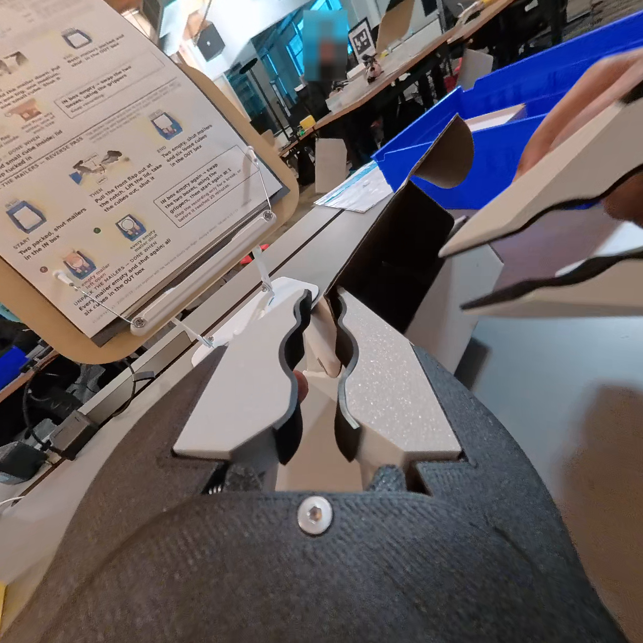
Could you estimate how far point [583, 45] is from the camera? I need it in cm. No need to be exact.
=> About 35 cm
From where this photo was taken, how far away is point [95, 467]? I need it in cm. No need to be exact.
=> About 42 cm
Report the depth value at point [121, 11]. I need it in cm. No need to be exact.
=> About 394 cm
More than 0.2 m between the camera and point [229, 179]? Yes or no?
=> Yes
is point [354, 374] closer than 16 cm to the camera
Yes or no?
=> Yes
